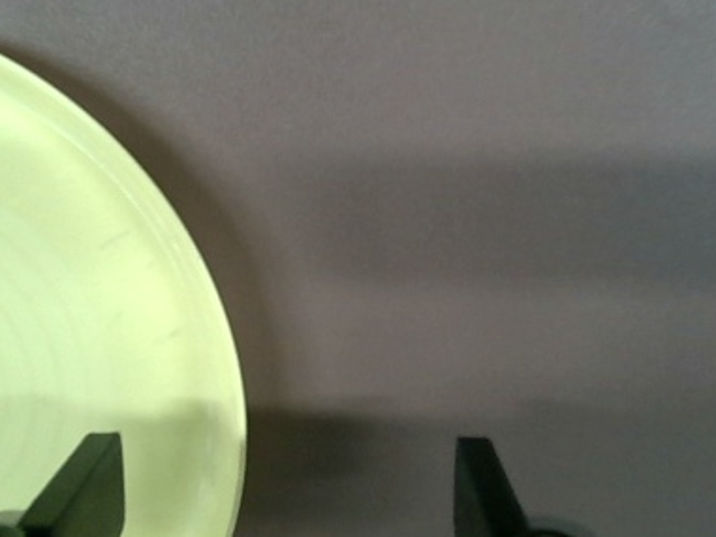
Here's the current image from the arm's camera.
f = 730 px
What depth does the camera see the point at <683, 94> at? Tell me briefly. Maybe 17cm.
What is the distance between the point at <636, 235> and the point at <677, 335>, measured point to point? Answer in a sentence. My estimate is 3cm.
Now find how far the point at <256, 353> is from the point at <683, 94>. Tell me briefly. Roughly 12cm.
What's the as-the-crow-flies distance from the point at <544, 479> to the point at <301, 489>? Tell me briefly. 6cm
the depth at the point at <636, 235>? Tell me briefly. Somewhere near 17cm.
